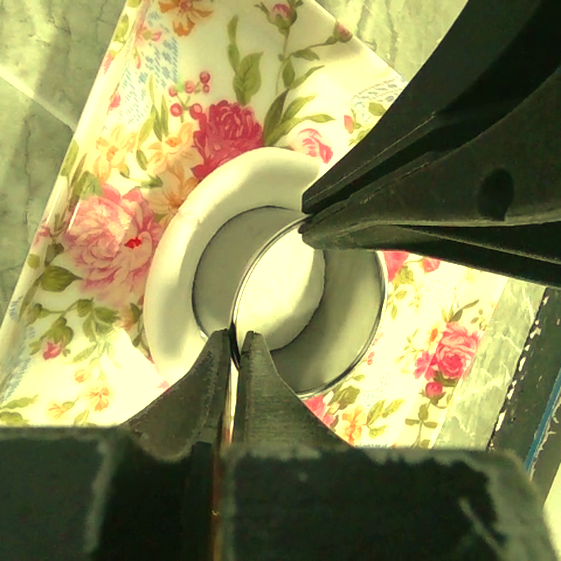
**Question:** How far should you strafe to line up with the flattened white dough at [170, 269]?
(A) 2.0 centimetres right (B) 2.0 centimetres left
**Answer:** B

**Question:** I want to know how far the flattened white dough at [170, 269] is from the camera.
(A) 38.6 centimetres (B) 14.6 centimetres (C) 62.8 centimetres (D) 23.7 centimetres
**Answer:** B

